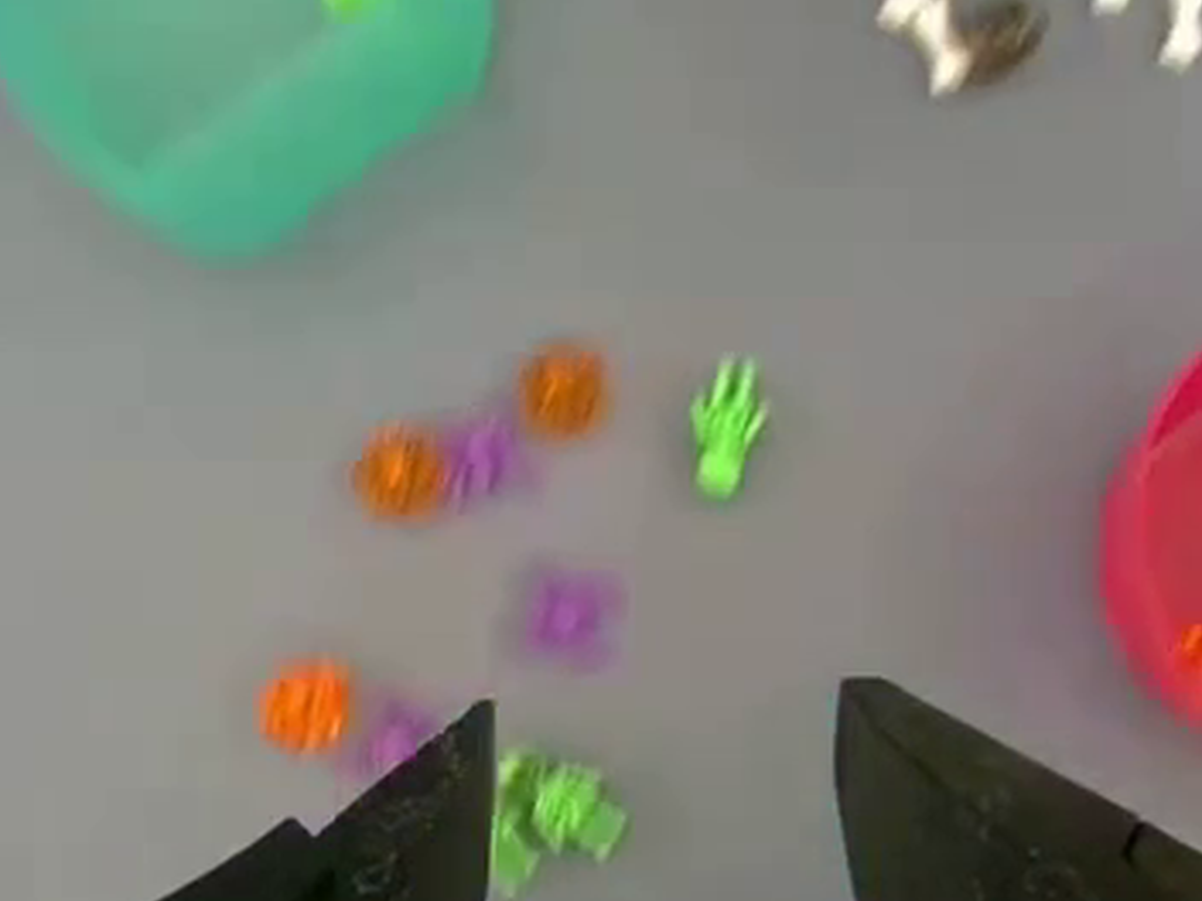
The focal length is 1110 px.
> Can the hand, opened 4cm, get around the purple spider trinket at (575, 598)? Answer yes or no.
Yes.
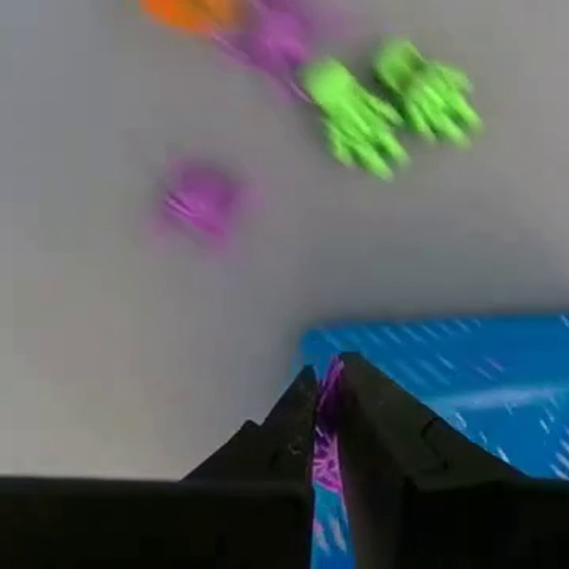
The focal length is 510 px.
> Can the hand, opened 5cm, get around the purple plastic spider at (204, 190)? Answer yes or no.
Yes.
